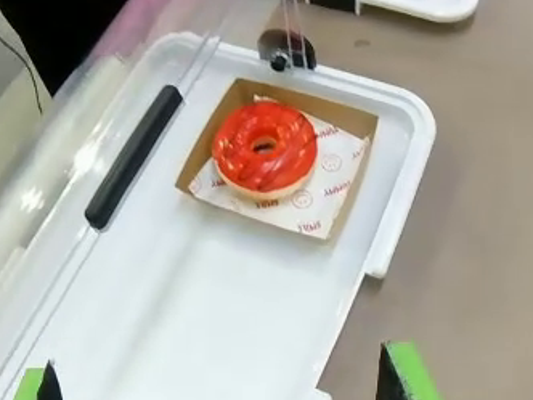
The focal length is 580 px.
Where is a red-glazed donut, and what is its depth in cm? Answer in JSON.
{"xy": [264, 143], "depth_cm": 52.2}
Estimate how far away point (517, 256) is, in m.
0.442
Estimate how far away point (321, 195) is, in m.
0.496
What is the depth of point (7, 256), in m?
0.329
